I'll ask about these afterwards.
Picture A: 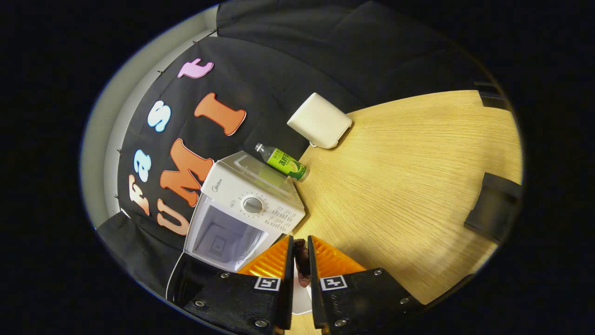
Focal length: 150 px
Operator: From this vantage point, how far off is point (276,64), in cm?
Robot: Approximately 60.3 cm
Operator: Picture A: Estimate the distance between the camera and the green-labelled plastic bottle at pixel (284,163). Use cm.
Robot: Approximately 44.2 cm
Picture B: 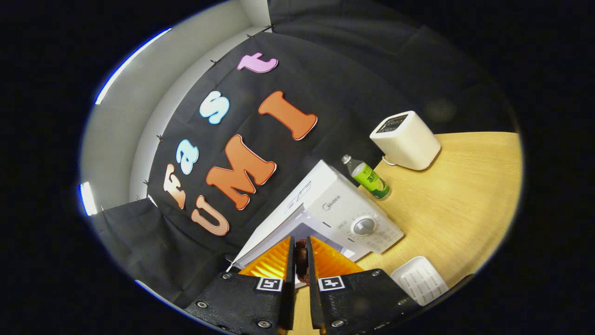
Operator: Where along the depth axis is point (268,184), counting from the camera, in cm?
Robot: Approximately 70.3 cm
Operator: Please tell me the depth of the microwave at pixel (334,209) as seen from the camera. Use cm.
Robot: Approximately 22.0 cm
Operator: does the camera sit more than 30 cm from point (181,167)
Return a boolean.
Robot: True
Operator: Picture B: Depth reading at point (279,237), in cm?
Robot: Approximately 26.7 cm
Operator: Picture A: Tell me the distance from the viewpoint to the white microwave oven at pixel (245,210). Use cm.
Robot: Approximately 26.8 cm
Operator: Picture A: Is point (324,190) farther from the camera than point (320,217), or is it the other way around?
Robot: Point (324,190)
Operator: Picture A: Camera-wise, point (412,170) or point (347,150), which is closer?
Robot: Point (412,170)
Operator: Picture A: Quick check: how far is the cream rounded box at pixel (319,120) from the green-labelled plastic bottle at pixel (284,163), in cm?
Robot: Approximately 17.8 cm
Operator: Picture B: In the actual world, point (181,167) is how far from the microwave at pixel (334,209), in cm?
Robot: Approximately 98.2 cm
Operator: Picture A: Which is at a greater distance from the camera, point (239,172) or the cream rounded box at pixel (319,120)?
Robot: The cream rounded box at pixel (319,120)
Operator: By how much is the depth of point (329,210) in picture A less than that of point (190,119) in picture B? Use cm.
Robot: 44.1 cm
